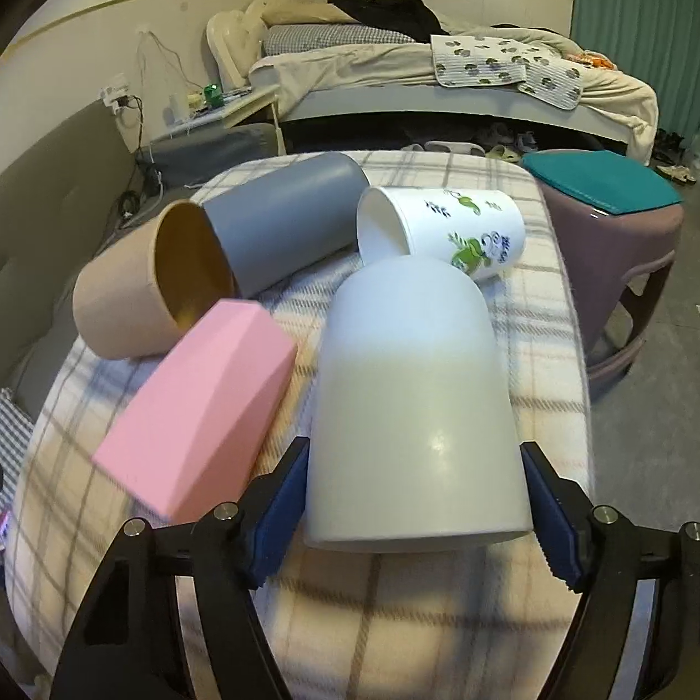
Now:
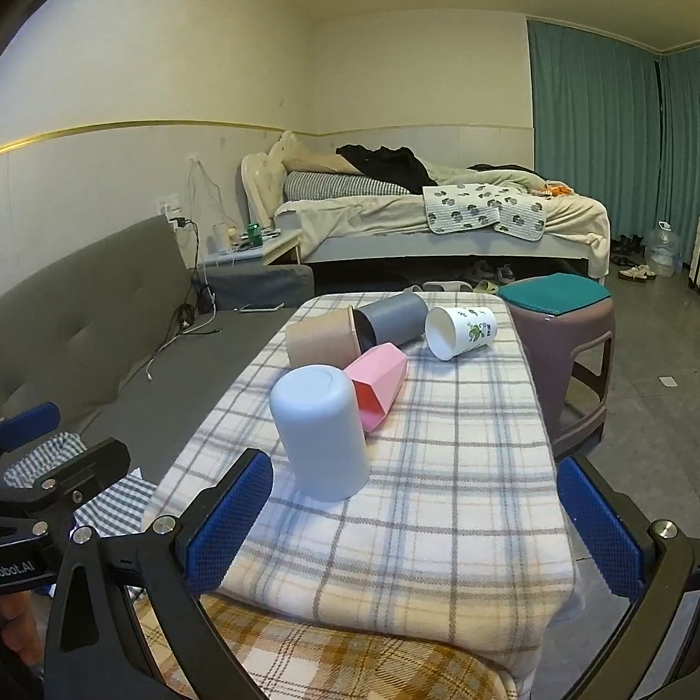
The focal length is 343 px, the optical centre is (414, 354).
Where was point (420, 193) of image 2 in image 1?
[427, 41]
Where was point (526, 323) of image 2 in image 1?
[565, 216]
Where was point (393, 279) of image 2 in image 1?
[390, 136]
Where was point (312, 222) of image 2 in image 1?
[293, 76]
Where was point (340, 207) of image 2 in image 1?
[328, 56]
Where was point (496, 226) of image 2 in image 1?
[520, 86]
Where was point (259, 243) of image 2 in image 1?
[219, 105]
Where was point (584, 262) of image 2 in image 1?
[623, 146]
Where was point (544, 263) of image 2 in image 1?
[576, 138]
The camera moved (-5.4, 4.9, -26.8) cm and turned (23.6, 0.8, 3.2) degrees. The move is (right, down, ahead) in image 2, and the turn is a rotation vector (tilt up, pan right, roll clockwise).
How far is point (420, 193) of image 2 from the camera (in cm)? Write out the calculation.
Same point in image 1: (427, 41)
Lens distortion: too large to triangulate
Depth by eye: about 184.1 cm
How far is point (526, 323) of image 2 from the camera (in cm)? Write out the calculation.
Same point in image 1: (565, 216)
Lens distortion: too large to triangulate
Depth by eye: about 69.7 cm
